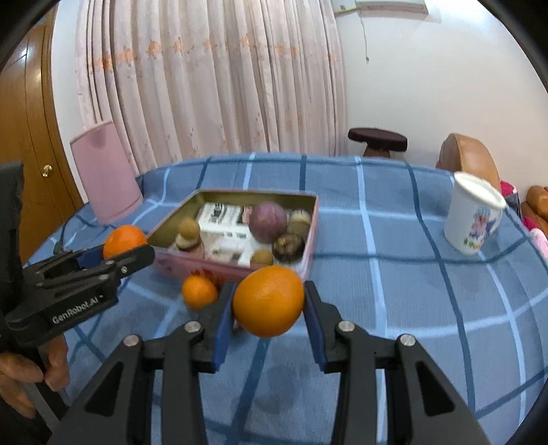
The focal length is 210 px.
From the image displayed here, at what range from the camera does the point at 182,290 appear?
198 millimetres

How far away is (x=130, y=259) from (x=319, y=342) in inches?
5.61

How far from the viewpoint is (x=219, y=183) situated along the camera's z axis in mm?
399

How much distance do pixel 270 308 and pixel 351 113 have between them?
104.12 inches

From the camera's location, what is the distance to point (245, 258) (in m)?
0.258

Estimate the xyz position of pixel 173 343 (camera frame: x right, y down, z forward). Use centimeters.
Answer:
(-3.4, 4.0, 6.4)

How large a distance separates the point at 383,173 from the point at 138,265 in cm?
38.0

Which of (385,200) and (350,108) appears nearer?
(385,200)

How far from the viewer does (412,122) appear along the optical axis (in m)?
1.642

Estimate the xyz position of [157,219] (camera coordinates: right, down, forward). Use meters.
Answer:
(-0.214, -0.029, 0.366)

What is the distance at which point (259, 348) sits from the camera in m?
0.164

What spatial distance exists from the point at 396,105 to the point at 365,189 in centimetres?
227.0

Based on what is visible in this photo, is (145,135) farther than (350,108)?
No

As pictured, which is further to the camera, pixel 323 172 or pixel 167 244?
pixel 323 172

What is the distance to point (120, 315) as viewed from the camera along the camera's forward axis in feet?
0.642

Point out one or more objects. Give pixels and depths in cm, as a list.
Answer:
- orange [268,301]: 9.4 cm
- tablecloth [394,308]: 17.1 cm

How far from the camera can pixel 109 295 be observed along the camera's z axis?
0.310ft

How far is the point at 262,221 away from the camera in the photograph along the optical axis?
249 mm
